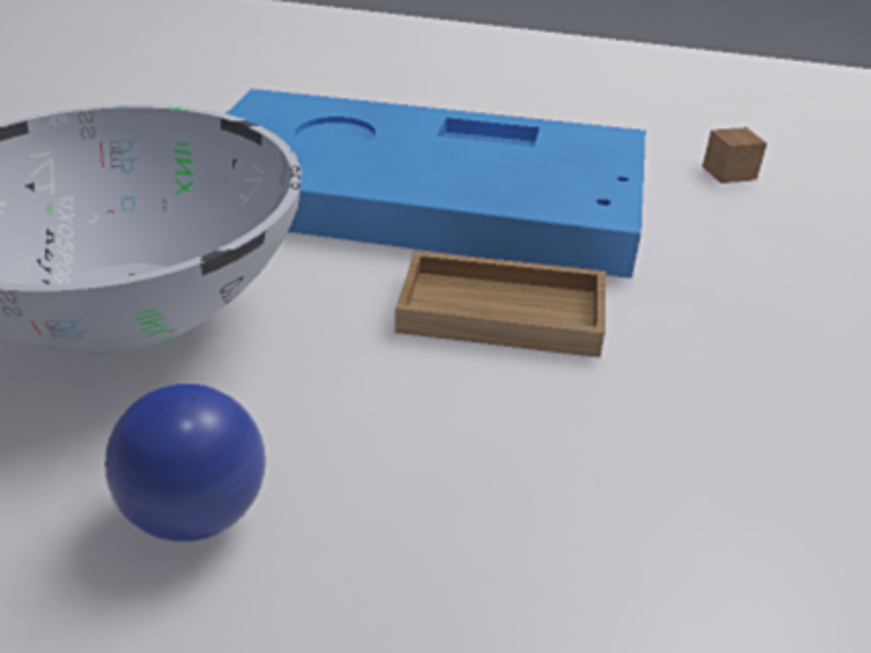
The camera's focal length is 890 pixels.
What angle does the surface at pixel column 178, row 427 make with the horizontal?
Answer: 22 degrees
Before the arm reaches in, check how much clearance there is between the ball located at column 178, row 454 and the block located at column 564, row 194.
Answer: 14 cm
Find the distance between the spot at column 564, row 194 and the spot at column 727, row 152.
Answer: 10 cm
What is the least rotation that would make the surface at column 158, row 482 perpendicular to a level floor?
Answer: 29 degrees
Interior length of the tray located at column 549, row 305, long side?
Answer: 7 cm
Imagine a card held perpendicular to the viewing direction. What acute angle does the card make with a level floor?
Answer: 55 degrees
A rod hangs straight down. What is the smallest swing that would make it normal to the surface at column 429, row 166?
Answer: 0 degrees
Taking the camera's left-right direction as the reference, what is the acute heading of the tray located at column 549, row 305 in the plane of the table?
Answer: 8 degrees
